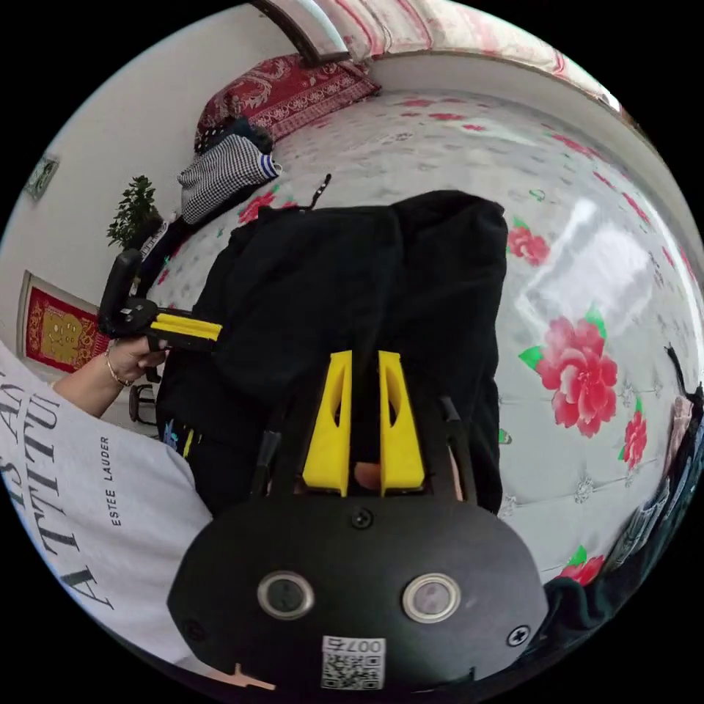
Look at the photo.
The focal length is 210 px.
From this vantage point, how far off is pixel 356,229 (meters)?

around 0.197 meters

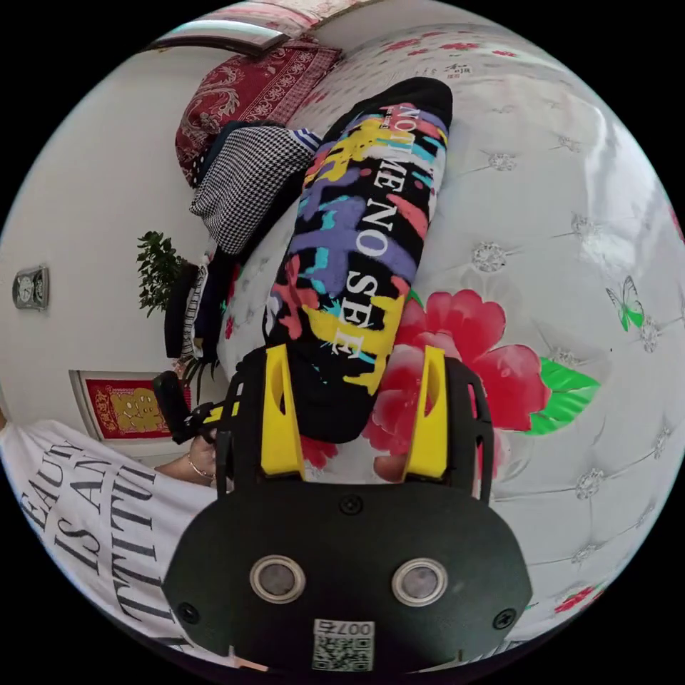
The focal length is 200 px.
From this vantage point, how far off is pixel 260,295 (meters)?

around 0.411 meters

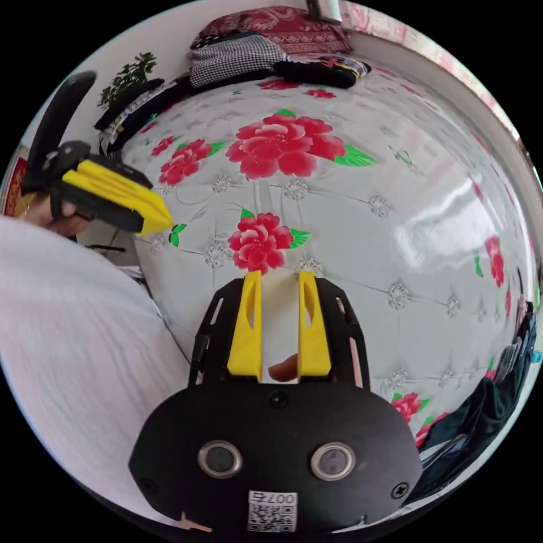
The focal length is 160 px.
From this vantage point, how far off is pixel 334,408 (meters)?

around 0.039 meters

